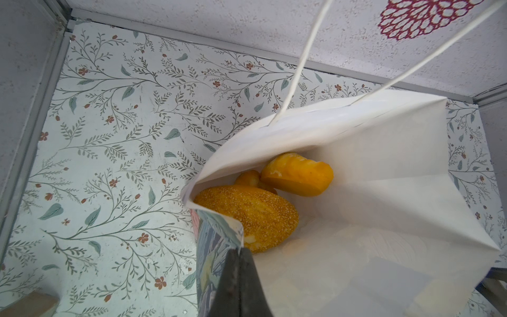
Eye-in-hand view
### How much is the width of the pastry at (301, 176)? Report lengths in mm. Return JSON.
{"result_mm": 53}

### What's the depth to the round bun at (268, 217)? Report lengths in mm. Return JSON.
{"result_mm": 229}

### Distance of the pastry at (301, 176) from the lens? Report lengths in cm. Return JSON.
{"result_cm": 22.6}

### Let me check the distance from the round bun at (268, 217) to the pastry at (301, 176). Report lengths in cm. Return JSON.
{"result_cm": 6.5}

